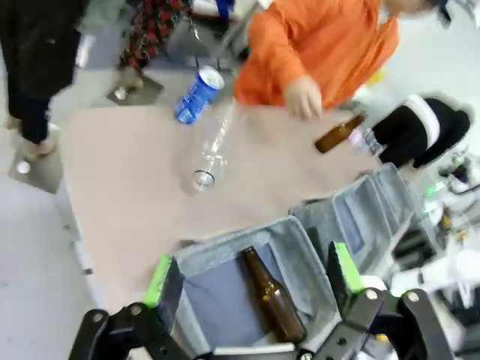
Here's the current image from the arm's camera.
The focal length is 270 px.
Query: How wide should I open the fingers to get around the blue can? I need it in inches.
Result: 2.0 in
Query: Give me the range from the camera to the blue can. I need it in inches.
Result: 20.6 in
